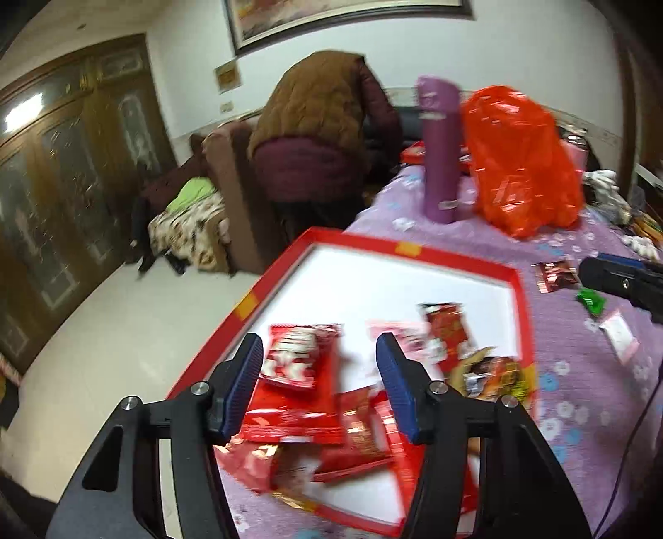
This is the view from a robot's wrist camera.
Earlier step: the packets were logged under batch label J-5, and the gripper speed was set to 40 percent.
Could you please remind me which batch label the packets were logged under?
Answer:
The packets were logged under batch label J-5.
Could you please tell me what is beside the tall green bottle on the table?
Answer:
The tall bottle is actually purple rather than green, and a bright orange-red plastic bag is beside it.
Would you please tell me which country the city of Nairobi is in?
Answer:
Kenya
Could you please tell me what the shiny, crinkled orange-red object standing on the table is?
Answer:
A plastic bag
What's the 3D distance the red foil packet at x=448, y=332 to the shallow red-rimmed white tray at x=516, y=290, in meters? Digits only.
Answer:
0.11
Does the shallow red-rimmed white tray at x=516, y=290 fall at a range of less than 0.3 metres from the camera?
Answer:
yes
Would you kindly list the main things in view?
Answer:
There is a tray of wrapped packets, a purple bottle, a plastic bag, a patterned tablecloth, a person bending over, a sofa, wooden doors and a black gripper.
